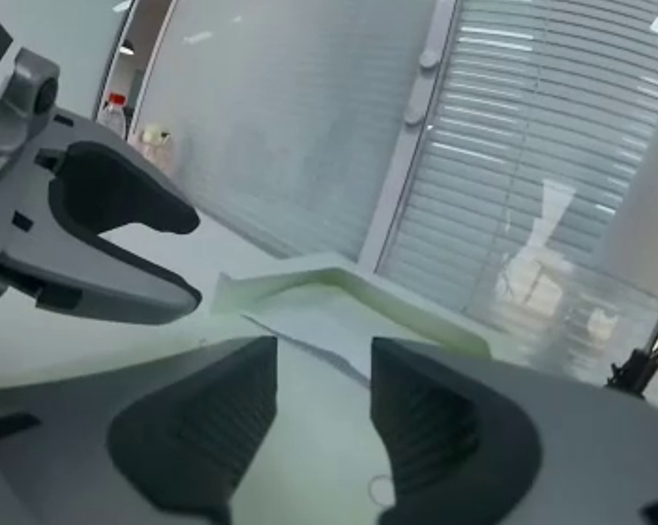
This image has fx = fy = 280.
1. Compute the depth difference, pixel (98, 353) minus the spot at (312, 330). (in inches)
-4.9
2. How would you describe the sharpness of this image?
Soft and slightly blurry
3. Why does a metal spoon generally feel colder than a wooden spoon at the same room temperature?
Metal conducts heat away from the hand faster than wood does.
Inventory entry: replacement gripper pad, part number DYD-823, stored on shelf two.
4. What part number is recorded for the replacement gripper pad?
The recorded part number is DYD-823.
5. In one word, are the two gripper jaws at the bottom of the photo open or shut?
Open
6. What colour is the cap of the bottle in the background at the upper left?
Red
